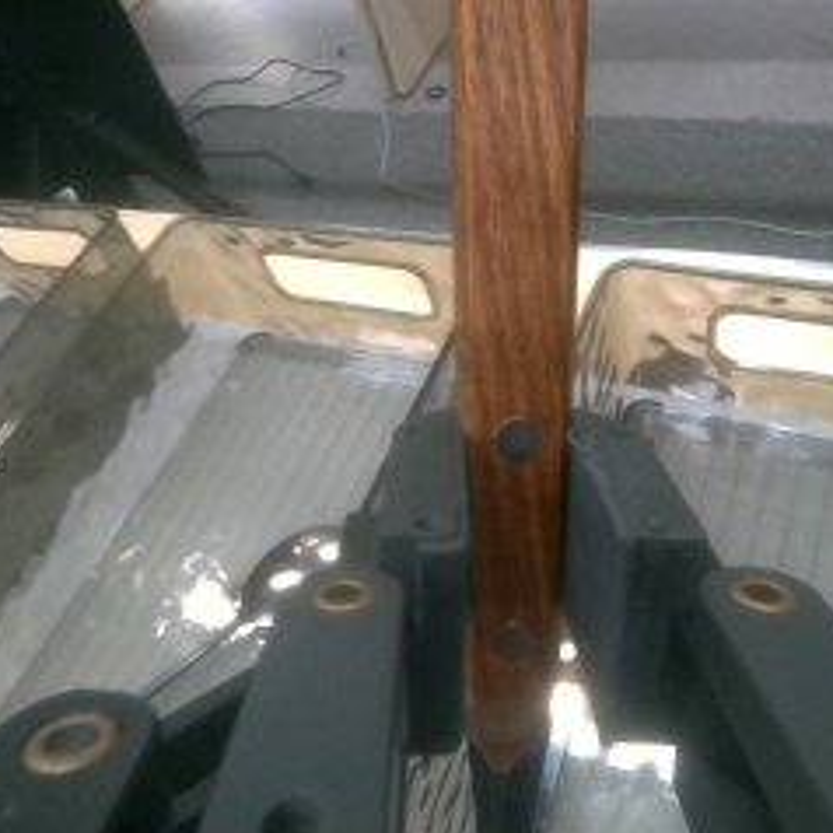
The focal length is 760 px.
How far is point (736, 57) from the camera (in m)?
1.50
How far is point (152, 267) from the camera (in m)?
0.33
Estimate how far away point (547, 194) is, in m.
0.08
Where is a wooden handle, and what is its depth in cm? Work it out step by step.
Pixel: (512, 36)
Edges: (460, 386), (568, 386)
Apparent size = 568 - 460 = 108 px
True size ~ 1.2 cm
Distance = focal length * true size / apparent size = 760 * 1.2 / 108 = 8.4 cm
